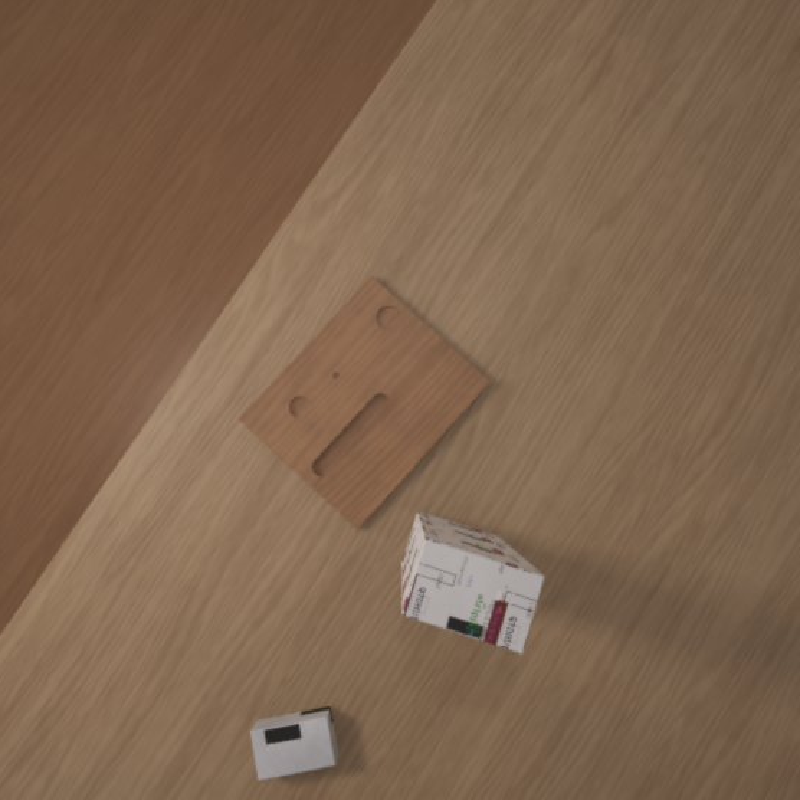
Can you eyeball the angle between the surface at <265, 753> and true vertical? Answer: 90 degrees.
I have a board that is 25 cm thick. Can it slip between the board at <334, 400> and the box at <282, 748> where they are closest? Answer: No.
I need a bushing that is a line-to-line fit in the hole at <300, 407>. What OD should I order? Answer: 2 cm.
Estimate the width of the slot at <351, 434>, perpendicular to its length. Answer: 2 cm.
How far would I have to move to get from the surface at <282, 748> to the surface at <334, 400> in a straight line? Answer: 32 cm.
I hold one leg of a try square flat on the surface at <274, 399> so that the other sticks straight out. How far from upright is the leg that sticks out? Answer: 0 degrees.
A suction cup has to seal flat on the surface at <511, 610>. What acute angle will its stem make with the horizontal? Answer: 90 degrees.
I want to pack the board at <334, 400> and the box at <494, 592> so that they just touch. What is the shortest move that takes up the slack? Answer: 3 cm.
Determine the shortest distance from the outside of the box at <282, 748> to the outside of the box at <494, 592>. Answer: 15 cm.
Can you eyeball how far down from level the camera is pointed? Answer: 85 degrees.
